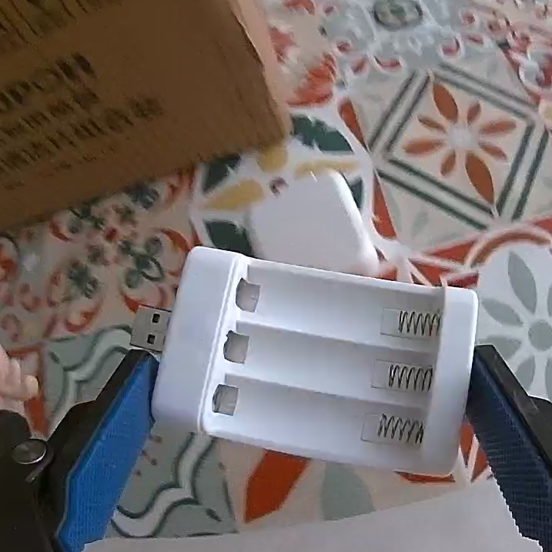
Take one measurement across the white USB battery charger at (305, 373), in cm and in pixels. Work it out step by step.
Real size ≈ 4.5 cm
Edges: (292, 454), (323, 270)
Size in the image = √((323 - 292)² + (454 - 270)²) = 187 px
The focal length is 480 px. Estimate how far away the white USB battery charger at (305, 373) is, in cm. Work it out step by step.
Distance from the camera = focal length × real size / size in the image = 480 × 4.5 / 187 = 11.6 cm
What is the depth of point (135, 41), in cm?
15.4
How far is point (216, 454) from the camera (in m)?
0.176
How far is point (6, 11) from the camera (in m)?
0.125
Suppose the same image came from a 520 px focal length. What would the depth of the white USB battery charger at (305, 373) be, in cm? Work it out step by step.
Distance from the camera = focal length × real size / size in the image = 520 × 4.5 / 187 = 12.5 cm
